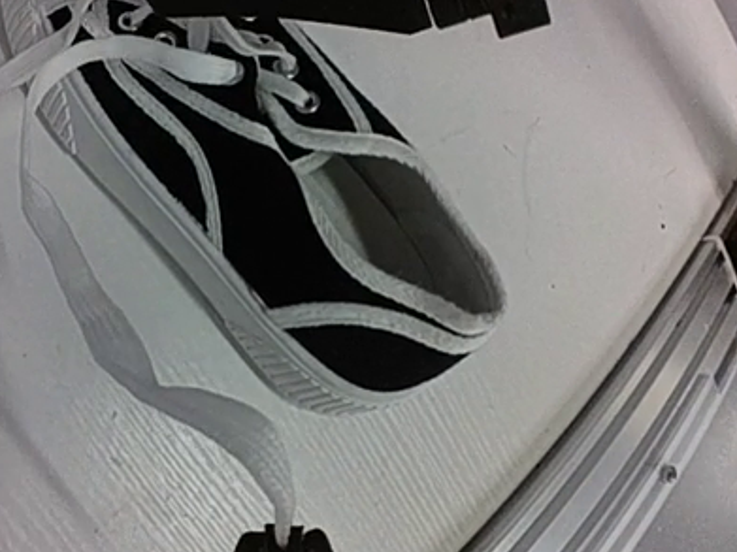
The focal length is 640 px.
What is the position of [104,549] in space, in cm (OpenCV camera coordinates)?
(-9.3, 10.2, 20.7)

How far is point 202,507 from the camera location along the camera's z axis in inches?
9.05

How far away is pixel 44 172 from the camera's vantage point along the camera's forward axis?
212mm

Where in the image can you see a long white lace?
(127, 340)

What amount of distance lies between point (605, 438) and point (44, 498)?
0.290 meters

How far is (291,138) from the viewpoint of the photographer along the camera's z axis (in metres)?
0.194

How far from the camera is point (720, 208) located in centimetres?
47.4

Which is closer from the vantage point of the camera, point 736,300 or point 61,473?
point 61,473

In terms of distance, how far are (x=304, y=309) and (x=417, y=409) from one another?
0.109m

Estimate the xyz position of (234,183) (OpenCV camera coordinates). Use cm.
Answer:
(-4.1, -2.8, 19.4)

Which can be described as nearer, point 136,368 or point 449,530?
point 136,368

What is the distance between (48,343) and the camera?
8.14 inches

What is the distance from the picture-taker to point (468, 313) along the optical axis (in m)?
0.198

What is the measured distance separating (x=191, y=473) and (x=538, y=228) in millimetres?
222

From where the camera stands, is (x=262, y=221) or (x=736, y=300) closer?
(x=262, y=221)

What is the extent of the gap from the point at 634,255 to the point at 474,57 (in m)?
0.167

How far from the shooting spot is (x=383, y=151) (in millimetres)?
201

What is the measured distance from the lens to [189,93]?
0.189 meters
